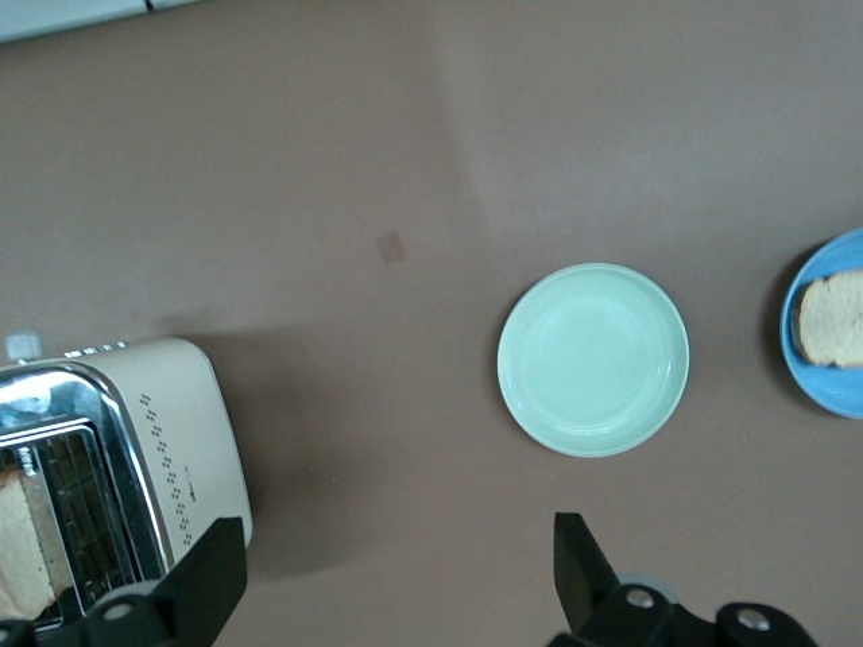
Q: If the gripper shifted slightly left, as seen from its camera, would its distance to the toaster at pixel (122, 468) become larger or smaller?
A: smaller
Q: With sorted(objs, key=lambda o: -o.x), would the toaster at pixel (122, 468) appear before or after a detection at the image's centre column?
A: after
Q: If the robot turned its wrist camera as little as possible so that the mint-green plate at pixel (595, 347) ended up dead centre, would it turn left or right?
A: right
